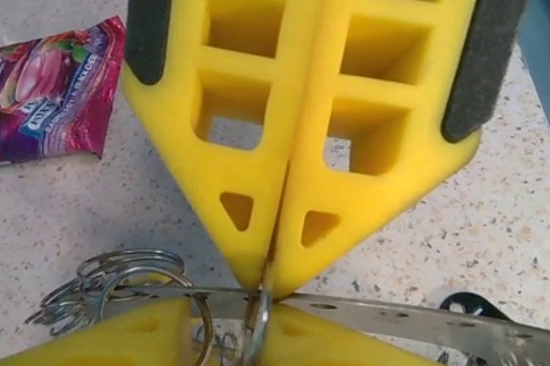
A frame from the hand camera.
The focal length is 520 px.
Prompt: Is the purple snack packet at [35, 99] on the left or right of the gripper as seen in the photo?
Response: left

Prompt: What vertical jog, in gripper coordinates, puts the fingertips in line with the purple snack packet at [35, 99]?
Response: 67 millimetres down

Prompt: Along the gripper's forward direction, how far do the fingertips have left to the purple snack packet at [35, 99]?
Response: roughly 265 millimetres

